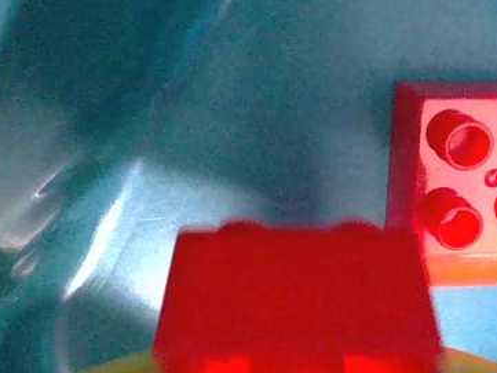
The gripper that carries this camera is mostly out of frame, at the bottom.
What movement along the gripper's own three axes takes its tips to the square red four-stud brick at (489, 183)?
A. right 36 millimetres; down 24 millimetres; forward 25 millimetres
B. right 36 millimetres; up 24 millimetres; forward 25 millimetres
C. left 36 millimetres; down 24 millimetres; forward 25 millimetres
D. left 36 millimetres; up 24 millimetres; forward 25 millimetres
=> B
What movement along the gripper's own three axes takes its tips to the red plastic brick at (295, 315)?
A. left 1 millimetre; up 25 millimetres; back 13 millimetres
B. left 1 millimetre; down 25 millimetres; back 13 millimetres
=> A
